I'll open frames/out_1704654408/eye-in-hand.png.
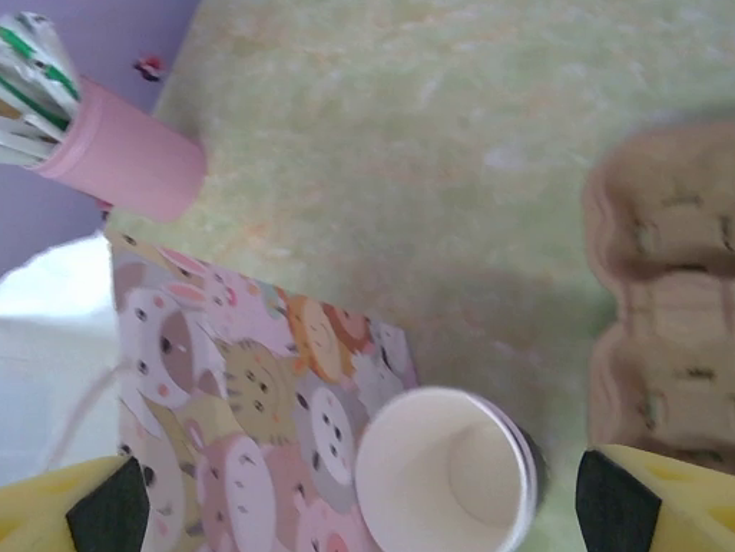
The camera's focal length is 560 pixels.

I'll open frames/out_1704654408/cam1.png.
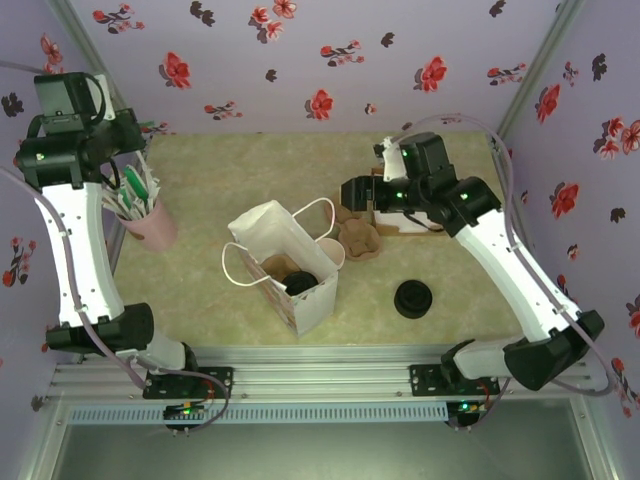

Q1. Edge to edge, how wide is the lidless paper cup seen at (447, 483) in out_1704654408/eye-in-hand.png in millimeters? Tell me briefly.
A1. Around 89 millimeters, I'd say.

